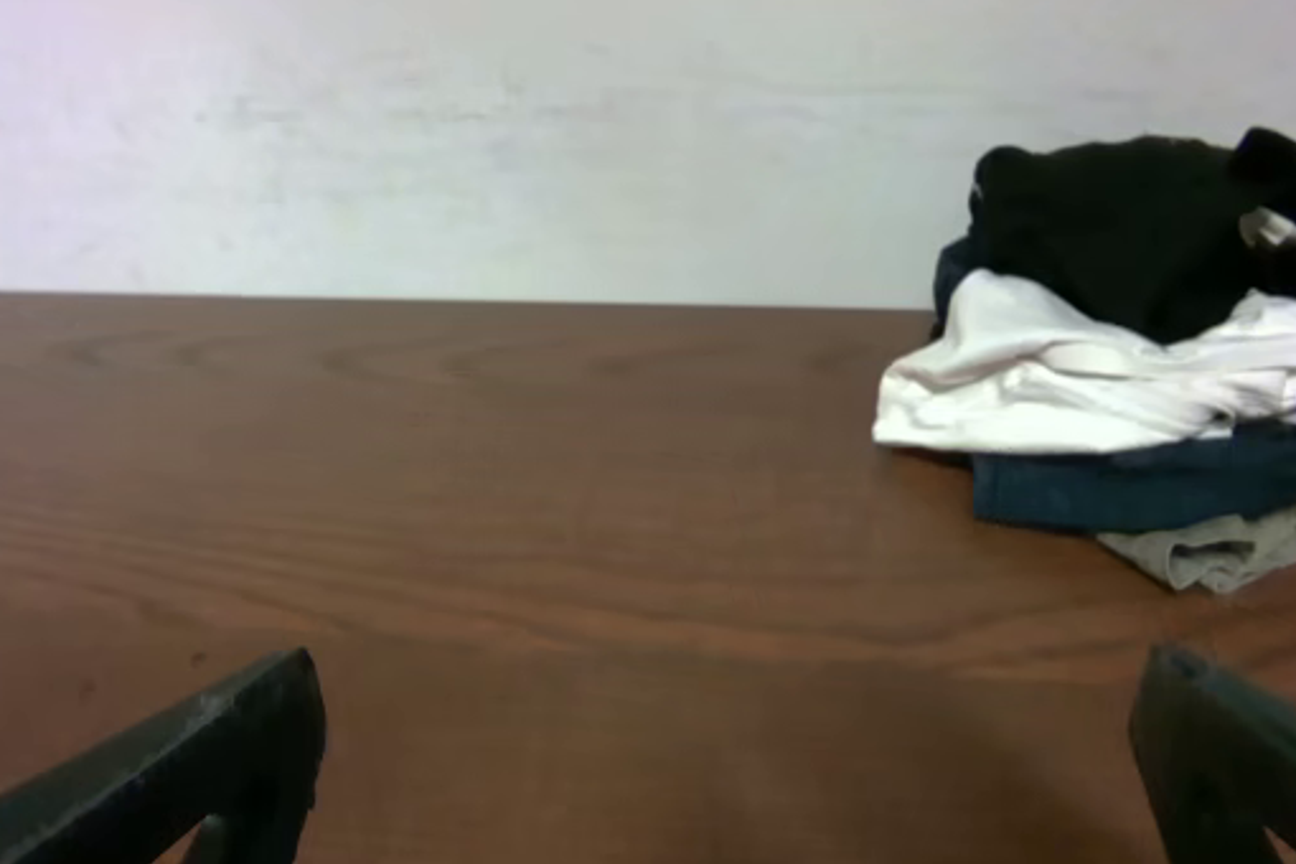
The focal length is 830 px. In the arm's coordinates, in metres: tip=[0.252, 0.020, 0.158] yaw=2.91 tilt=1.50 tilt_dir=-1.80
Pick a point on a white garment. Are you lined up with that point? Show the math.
White garment: at (1137, 379)
Spot straight below the gripper: below the image
Gap right in the image ≈ 0.179 m
Gap up in the image ≈ 0.264 m
Image right, in the arm's axes = (cos(yaw), sin(yaw)) = (cos(2.91), sin(2.91)) = (-0.973, 0.230)
Image up, in the arm's axes = (-sin(yaw), cos(yaw)) = (-0.230, -0.973)
Move = gap right × image right + gap up × image up = 0.179 × (-0.973, 0.230) + 0.264 × (-0.230, -0.973) = (-0.235, -0.216) m
Goal = tip + move = (0.252, 0.020) + (-0.235, -0.216) = (0.017, -0.196) m
Length of the move = √((-0.235)² + (-0.216)²) = 0.319 m
Lined up (within 0.02 m)? 0.319 ≥ 0.02, so no
